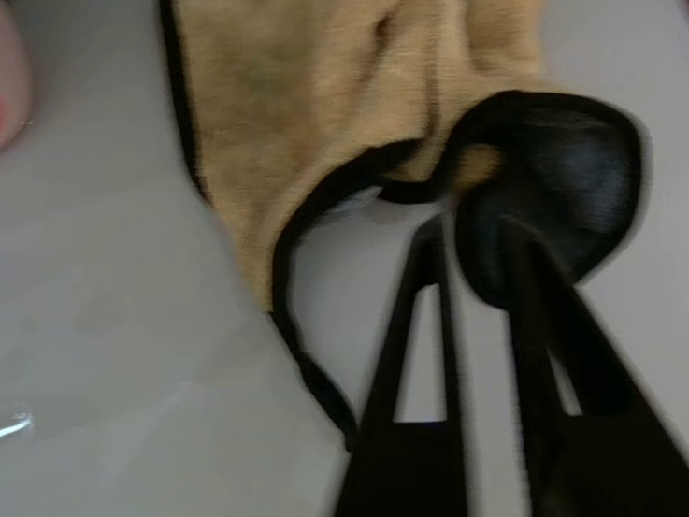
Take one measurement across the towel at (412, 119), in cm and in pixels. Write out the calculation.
True size ≈ 12.6 cm
Edge pixels: (221, 220), (540, 52)
Size in pixels = √((540 - 221)² + (220 - 52)²) = 361 px
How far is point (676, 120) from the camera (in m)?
0.273
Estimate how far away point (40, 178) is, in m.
0.201
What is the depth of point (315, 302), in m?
0.213
